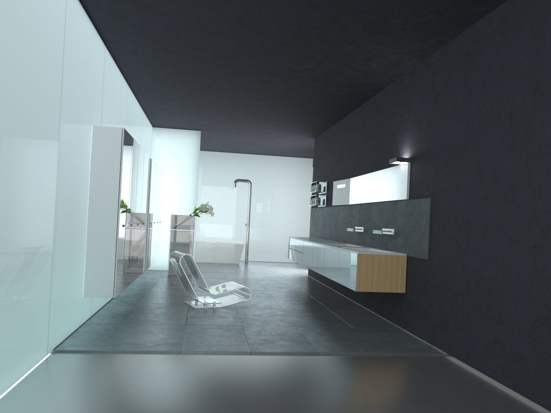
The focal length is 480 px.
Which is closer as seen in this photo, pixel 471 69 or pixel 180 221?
pixel 471 69

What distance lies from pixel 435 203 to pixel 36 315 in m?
4.68

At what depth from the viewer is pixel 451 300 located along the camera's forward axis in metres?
5.55

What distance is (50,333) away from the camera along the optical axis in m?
4.86

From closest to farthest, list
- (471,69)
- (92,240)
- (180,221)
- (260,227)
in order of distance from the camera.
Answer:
1. (471,69)
2. (92,240)
3. (180,221)
4. (260,227)

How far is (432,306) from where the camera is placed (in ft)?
19.7

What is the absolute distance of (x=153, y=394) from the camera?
3.92 m

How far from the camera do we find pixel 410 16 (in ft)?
17.3

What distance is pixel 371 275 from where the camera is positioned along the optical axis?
6724mm

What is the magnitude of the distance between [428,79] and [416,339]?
3477mm

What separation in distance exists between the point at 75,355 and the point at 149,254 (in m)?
4.99

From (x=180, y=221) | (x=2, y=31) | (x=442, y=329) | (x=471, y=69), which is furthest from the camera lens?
(x=180, y=221)

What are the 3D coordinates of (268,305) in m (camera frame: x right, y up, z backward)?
(-0.12, -1.53, -8.20)

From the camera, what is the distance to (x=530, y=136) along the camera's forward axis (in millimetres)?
4330

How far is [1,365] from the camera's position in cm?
370

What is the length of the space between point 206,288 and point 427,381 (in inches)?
160

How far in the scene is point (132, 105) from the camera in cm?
915

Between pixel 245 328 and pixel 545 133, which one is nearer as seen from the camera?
pixel 545 133

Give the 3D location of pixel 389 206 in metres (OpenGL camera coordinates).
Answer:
(1.80, 0.17, -7.53)

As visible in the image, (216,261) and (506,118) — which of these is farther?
(216,261)

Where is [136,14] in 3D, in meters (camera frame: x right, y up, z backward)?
(-1.61, 2.36, -5.56)

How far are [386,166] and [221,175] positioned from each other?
9.61m

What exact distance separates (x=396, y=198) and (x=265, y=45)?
294cm
